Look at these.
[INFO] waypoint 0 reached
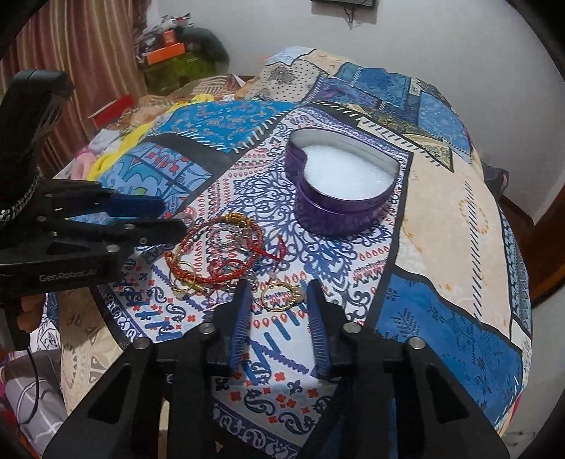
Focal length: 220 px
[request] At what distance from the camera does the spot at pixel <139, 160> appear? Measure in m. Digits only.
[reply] 0.203
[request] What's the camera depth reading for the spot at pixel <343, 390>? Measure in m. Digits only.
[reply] 0.075
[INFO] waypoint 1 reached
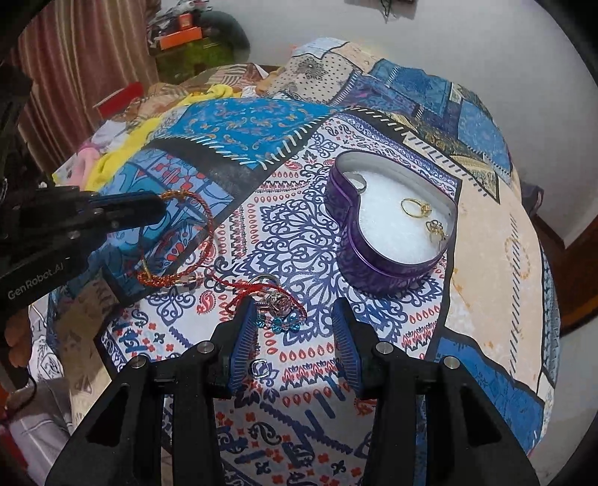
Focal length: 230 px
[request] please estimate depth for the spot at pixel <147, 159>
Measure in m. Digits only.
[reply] 0.186
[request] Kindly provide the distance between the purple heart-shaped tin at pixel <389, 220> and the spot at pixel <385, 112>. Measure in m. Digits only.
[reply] 0.201
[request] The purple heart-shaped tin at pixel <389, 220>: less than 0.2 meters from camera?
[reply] Yes
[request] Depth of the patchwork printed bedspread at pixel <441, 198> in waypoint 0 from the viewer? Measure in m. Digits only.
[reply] 0.196
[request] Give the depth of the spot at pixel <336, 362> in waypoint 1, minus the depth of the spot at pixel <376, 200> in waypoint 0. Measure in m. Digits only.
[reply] -0.025
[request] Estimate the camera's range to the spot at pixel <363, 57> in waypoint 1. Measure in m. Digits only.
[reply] 0.532
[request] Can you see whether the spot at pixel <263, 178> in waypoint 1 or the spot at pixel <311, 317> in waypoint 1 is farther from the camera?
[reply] spot at pixel <263, 178> in waypoint 1
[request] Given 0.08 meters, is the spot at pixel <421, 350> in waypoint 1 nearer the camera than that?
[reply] No
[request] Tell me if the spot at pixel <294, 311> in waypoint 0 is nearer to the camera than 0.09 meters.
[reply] No
